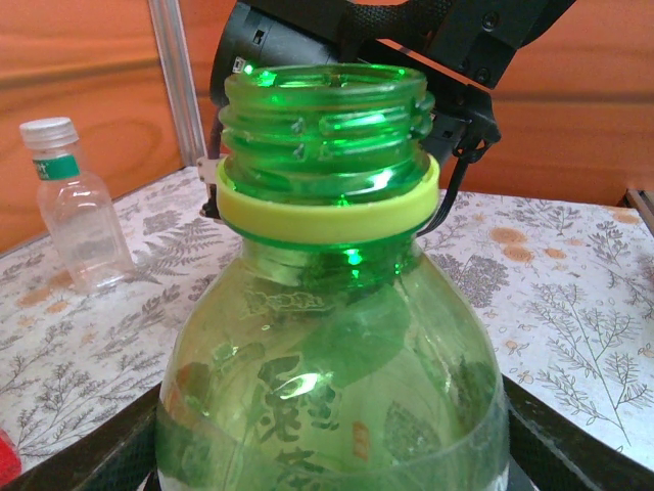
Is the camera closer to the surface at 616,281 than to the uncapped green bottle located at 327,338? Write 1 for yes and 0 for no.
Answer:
0
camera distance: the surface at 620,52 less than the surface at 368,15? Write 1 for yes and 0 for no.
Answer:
0
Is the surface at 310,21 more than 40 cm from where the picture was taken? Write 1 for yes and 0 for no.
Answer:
0
